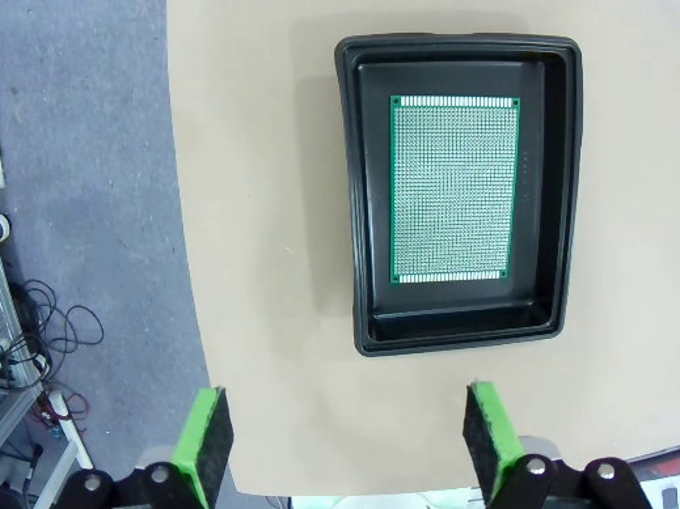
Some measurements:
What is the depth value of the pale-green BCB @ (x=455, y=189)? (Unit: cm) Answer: Approximately 28.3 centimetres.
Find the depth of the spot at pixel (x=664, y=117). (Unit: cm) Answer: Approximately 26.4 centimetres.
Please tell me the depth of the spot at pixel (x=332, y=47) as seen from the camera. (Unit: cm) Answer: Approximately 25.3 centimetres.
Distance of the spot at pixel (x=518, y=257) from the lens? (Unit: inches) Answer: Approximately 11.8 inches.
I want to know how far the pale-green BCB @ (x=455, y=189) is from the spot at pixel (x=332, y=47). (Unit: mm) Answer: Approximately 113 millimetres.
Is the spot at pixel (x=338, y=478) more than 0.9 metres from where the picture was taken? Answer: Nope.
